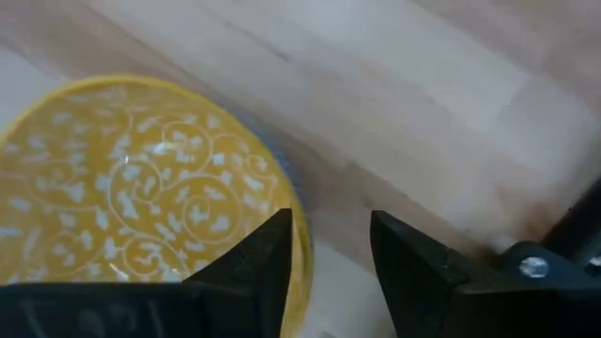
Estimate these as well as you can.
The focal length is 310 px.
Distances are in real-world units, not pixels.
Checking: how far is the point at (367, 163) from the point at (535, 196)?
Answer:
about 82mm
Checking: how far is the point at (434, 101) from the point at (419, 65)?
Answer:
about 19mm
Checking: how far is the point at (380, 44) from the point at (391, 286)?
Answer:
about 108mm
Relative to the camera, is the point at (391, 286) farther off than the point at (535, 196)?
Answer:
nope
i need the depth for the point at (367, 163)
Answer:
about 152mm
How far does the point at (419, 65) lie from the point of view of this shot?
Answer:
about 142mm
